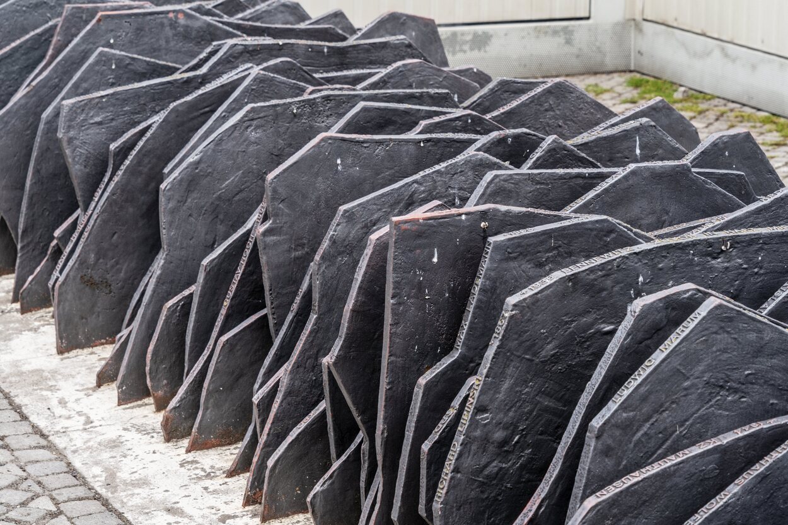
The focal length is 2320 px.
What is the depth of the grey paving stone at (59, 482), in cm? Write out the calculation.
Edge pixels: (42, 484), (75, 478)
Actual size ~ 12.5 cm
Size in pixels = sqrt((75 - 42)**2 + (484 - 478)**2) = 34 px
Depth = focal length * actual size / size in pixels = 2320 * 12.5 / 34 = 852.9 cm
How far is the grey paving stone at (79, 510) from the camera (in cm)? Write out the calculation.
Edge pixels: (62, 511), (102, 504)
Actual size ~ 14.1 cm
Size in pixels = sqrt((102 - 62)**2 + (511 - 504)**2) = 41 px
Depth = focal length * actual size / size in pixels = 2320 * 14.1 / 41 = 797.9 cm
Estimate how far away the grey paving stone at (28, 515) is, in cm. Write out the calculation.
Edge pixels: (4, 515), (45, 515)
Actual size ~ 14.4 cm
Size in pixels = 45 - 4 = 41 px
Depth = focal length * actual size / size in pixels = 2320 * 14.4 / 41 = 814.8 cm
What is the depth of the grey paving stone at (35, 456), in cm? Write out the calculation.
Edge pixels: (17, 459), (55, 455)
Actual size ~ 14.8 cm
Size in pixels = sqrt((55 - 17)**2 + (459 - 455)**2) = 38 px
Depth = focal length * actual size / size in pixels = 2320 * 14.8 / 38 = 903.6 cm
